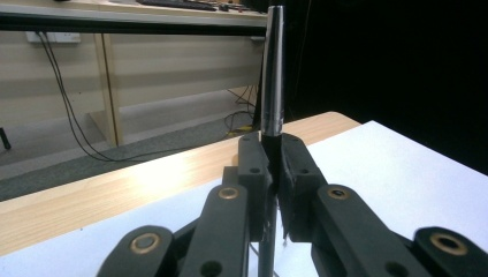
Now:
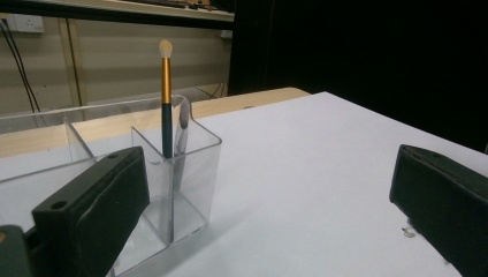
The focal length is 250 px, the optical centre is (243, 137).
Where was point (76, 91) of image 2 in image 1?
[109, 98]
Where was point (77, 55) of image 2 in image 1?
[110, 62]
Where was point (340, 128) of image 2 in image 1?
[398, 179]
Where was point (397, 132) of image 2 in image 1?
[468, 183]
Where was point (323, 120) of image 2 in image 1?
[378, 167]
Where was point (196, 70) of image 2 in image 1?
[225, 74]
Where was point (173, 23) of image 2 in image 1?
[205, 32]
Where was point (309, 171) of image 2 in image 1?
hidden
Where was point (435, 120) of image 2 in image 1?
out of view
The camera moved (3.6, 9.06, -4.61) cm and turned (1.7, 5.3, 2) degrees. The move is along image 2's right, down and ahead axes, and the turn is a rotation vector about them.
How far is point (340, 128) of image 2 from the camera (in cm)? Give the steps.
Same point in image 1: (398, 179)
Lens distortion: small
Corrected for the turn = (398, 179) rotated by (-1.7, -5.3, -2) degrees = (370, 180)
Disparity in y = 180 - 128 = 52 px
Pixels from centre = 180 - 137 = 43 px
Depth = (focal length × move down - pixels from centre × move ahead) / disparity = (250 × 9.06 - 43 × (-4.61)) / 52 = (2265 - (-198.23)) / 52 = 2463.23 / 52 = 47.4 cm
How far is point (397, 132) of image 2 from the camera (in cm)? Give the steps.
Same point in image 1: (468, 183)
Lens distortion: small
Corrected for the turn = (468, 183) rotated by (-1.7, -5.3, -2) degrees = (432, 180)
Disparity in y = 180 - 132 = 48 px
Pixels from centre = 180 - 137 = 43 px
Depth = (focal length × move down - pixels from centre × move ahead) / disparity = (250 × 9.06 - 43 × (-4.61)) / 48 = (2265 - (-198.23)) / 48 = 2463.23 / 48 = 51.3 cm
